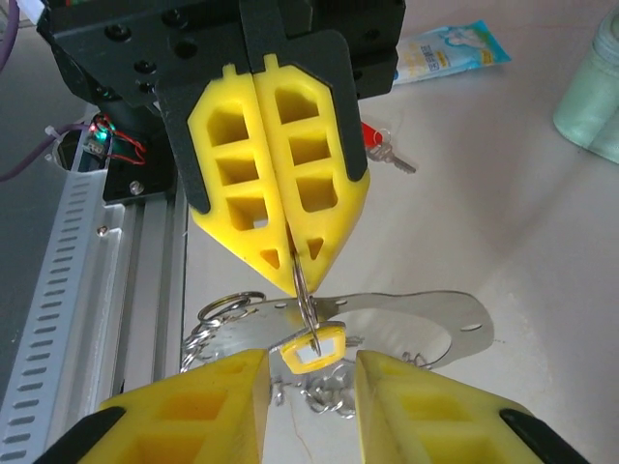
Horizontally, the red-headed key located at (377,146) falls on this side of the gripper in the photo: right
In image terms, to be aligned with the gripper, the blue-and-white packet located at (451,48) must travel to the left.
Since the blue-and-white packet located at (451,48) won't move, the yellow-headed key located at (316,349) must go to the right in the image to meet it.
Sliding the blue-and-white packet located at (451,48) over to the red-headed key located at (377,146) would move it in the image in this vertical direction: down.
